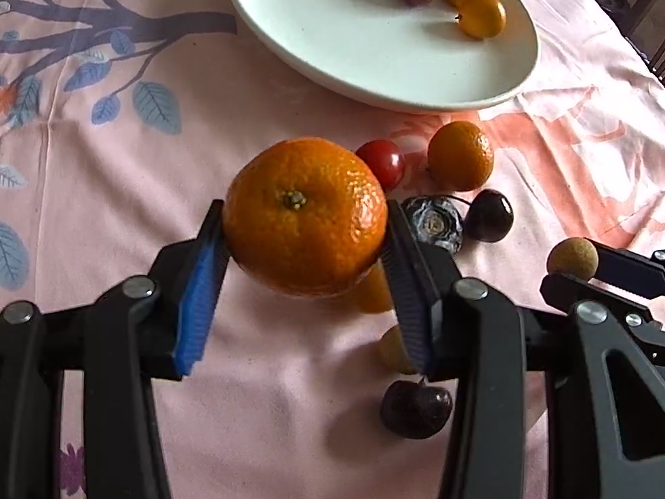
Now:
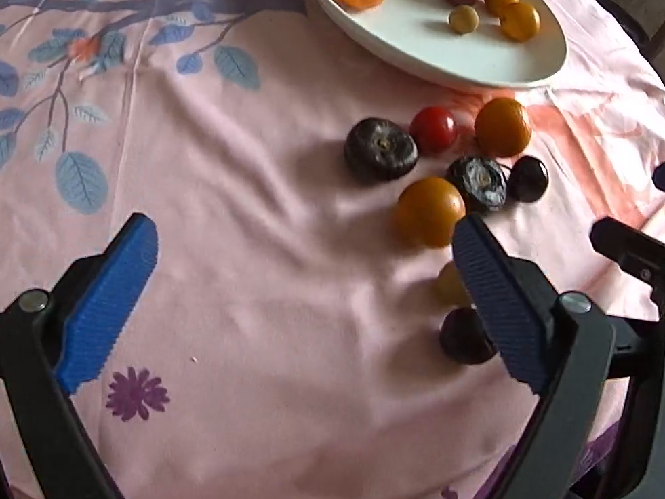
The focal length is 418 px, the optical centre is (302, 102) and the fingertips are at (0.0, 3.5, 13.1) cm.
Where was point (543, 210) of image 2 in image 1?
[509, 245]
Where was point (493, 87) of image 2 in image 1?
[448, 109]
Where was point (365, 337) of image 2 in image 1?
[298, 414]
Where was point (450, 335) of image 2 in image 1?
[392, 408]
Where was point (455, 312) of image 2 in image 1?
[399, 383]
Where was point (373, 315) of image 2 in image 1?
[307, 389]
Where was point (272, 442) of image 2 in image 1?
out of view
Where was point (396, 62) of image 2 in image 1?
[333, 87]
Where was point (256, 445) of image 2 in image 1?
out of view
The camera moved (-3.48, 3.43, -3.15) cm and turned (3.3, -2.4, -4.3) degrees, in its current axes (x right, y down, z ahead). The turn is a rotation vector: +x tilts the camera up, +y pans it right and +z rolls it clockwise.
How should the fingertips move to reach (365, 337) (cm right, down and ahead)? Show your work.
Match in image 1: (298, 414)
Lens distortion: too large to triangulate
Estimated depth: about 16.6 cm
Right of the camera: about 2.8 cm
Down from the camera: about 10.7 cm
From the fingertips = (right, down, depth) - fingertips = (2.8, 10.7, 16.6) - (0.0, 3.5, 13.1) = (2.8, 7.2, 3.5) cm
Is that point where the fingertips would close? no
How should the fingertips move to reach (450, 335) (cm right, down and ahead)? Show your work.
Match in image 1: (392, 408)
Lens distortion: too large to triangulate
Estimated depth: about 15.7 cm
Right of the camera: about 6.6 cm
Down from the camera: about 10.4 cm
From the fingertips = (right, down, depth) - fingertips = (6.6, 10.4, 15.7) - (0.0, 3.5, 13.1) = (6.6, 6.9, 2.6) cm
Is that point where the fingertips would close? no
